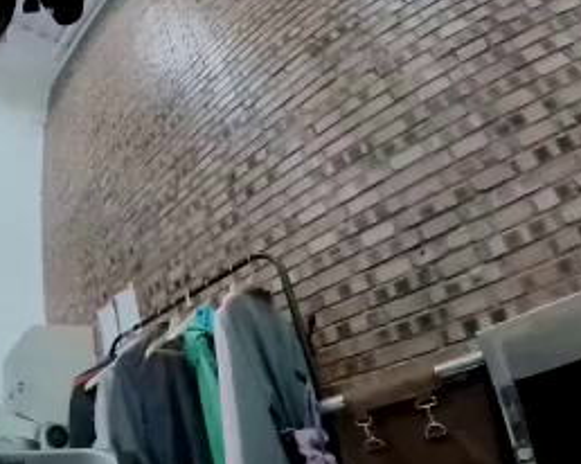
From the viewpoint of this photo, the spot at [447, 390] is 0.45 metres away.
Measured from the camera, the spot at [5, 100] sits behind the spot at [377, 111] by 1.54 metres.
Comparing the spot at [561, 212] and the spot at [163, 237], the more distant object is the spot at [163, 237].
